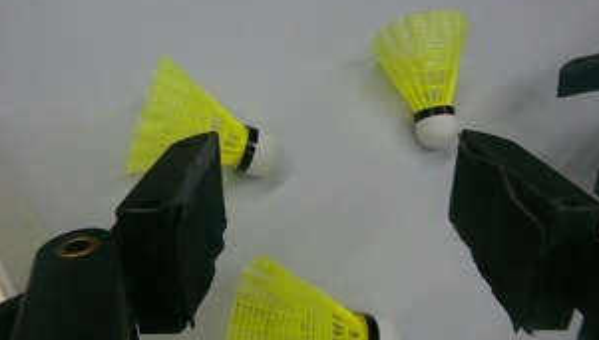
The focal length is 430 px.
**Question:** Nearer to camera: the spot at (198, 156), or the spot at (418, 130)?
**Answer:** the spot at (198, 156)

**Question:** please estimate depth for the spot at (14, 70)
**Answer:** 272 millimeters

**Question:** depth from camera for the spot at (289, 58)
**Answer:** 311 millimeters

